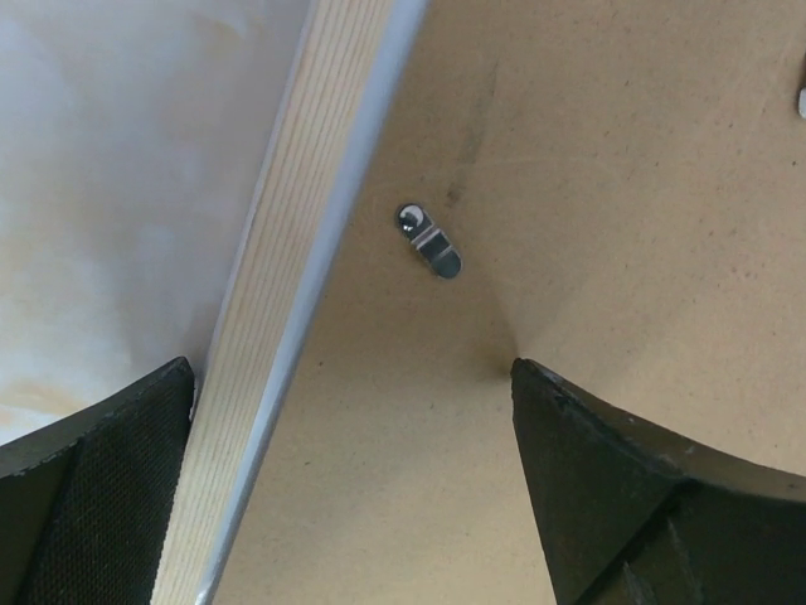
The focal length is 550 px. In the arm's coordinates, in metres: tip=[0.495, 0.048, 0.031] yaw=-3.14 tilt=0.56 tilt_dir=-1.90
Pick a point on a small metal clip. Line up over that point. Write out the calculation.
Small metal clip: pixel (428, 240)
Going straight down, the gripper lands at: (349, 362)
Gap right in the picture ≈ 0.020 m
Gap up in the picture ≈ 0.036 m
Picture right, in the arm's axes = (cos(yaw), sin(yaw)) = (cos(-3.14), sin(-3.14)) = (-1.000, -0.002)
Picture up, in the arm's axes = (-sin(yaw), cos(yaw)) = (0.002, -1.000)
Move = gap right × picture right + gap up × picture up = 0.020 × (-1.000, -0.002) + 0.036 × (0.002, -1.000) = (-0.020, -0.036) m
Goal = tip + move = (0.495, 0.048) + (-0.020, -0.036) = (0.475, 0.012) m
Distance to move = √((-0.020)² + (-0.036)²) = 0.041 m
Lined up before moving (within 0.02 m)? 0.041 ≥ 0.02, so no
